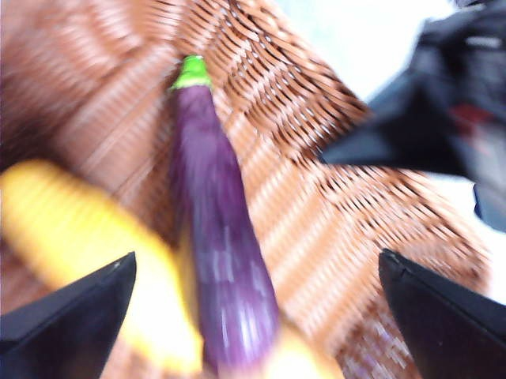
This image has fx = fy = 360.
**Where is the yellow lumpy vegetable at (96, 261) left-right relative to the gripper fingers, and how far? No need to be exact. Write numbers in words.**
left three inches

